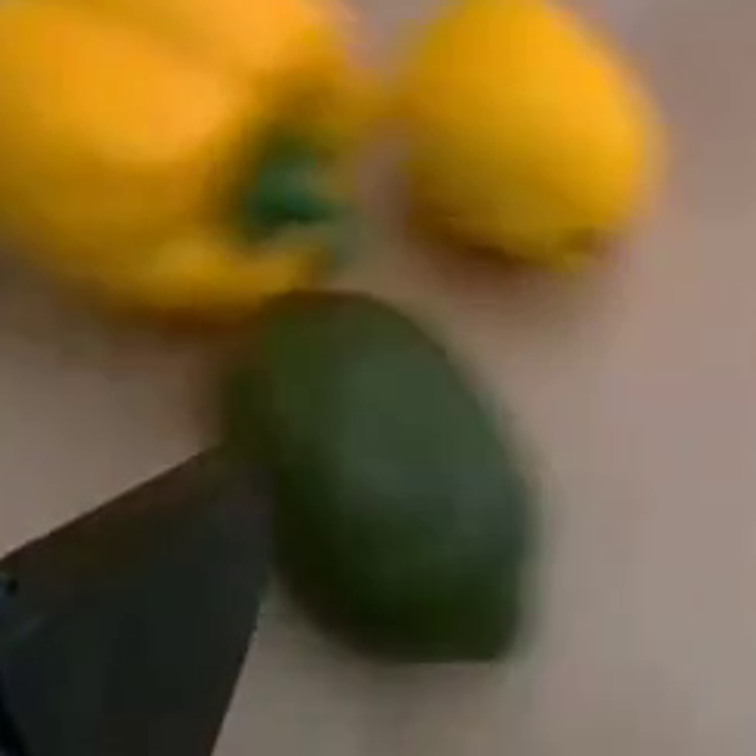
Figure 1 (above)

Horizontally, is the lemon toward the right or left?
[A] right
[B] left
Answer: A
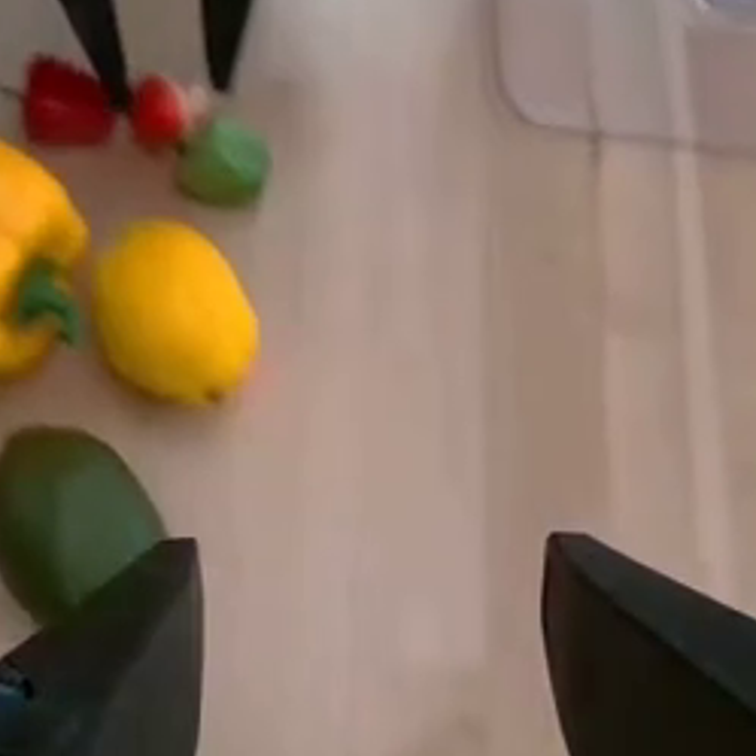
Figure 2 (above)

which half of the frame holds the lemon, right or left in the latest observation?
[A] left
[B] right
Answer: A
